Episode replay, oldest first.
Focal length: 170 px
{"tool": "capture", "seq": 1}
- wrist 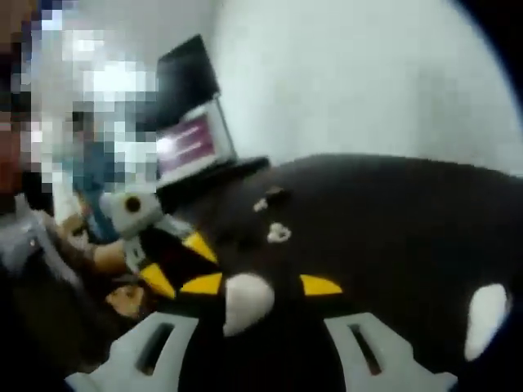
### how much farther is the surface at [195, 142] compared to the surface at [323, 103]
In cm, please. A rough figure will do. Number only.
12

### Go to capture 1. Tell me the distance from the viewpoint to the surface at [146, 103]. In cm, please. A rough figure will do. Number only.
67

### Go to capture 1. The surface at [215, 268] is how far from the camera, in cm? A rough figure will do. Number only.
16

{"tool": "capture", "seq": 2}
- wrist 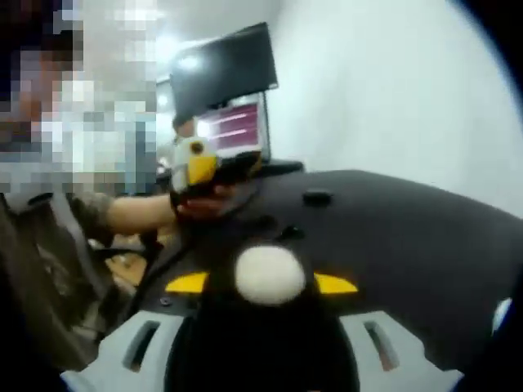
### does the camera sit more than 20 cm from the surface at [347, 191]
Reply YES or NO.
YES.

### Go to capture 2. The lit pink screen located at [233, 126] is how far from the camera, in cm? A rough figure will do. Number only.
80

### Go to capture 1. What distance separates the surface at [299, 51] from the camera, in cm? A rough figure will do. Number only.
56

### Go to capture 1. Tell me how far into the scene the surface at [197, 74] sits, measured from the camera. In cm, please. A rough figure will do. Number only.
56

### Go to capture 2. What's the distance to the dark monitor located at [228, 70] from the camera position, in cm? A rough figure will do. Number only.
66

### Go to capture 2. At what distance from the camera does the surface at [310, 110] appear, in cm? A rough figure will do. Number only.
112

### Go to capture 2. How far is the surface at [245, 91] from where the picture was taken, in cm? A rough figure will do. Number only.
68

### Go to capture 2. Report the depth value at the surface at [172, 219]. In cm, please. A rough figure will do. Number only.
30

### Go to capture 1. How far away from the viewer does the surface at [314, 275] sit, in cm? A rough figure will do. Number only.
14

